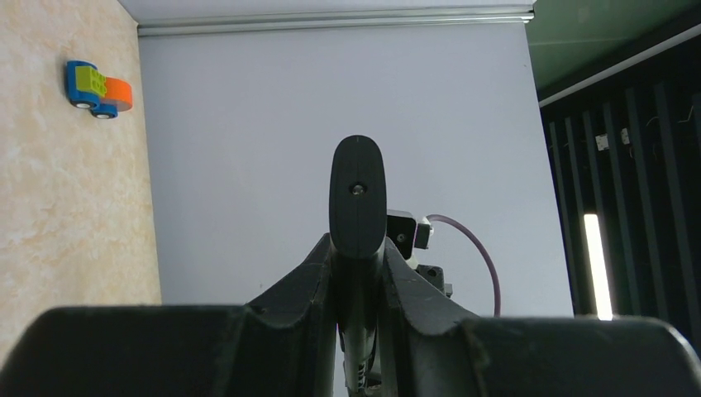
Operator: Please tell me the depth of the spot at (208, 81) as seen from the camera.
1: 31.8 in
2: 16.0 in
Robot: 1: 31.8 in
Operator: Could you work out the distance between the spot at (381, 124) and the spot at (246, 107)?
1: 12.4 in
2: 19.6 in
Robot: 1: 12.4 in
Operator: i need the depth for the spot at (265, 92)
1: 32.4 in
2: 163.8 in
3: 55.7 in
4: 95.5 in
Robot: 1: 32.4 in
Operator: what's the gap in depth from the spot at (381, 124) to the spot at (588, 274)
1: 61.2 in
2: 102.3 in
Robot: 1: 61.2 in
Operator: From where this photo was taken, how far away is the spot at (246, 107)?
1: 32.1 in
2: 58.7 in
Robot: 1: 32.1 in
